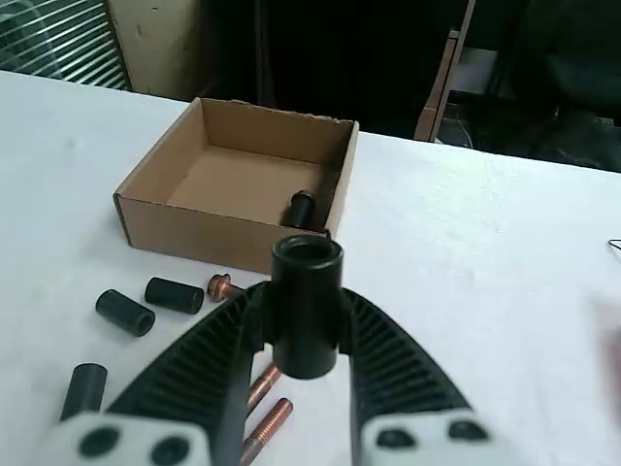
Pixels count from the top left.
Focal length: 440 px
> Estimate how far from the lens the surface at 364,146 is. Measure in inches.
Estimated at 18.2 in.
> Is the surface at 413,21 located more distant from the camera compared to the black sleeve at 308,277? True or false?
True.
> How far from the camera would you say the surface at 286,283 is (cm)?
12.2 cm, roughly.
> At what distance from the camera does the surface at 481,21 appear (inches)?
Somewhere near 62.3 in.
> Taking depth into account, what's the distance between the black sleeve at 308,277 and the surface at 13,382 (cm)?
Somewhere around 22.6 cm.
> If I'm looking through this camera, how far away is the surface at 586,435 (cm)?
24.8 cm or so.
